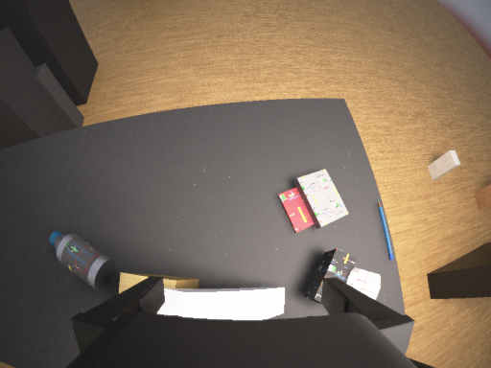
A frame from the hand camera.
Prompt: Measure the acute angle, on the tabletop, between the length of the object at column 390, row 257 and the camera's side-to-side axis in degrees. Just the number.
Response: 83

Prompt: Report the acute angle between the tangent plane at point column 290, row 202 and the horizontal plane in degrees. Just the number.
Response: 1

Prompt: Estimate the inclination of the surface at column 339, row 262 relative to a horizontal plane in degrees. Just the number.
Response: 0

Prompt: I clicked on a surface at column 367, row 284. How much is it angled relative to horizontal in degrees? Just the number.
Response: 38

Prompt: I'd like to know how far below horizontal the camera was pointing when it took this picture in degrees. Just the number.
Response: 68

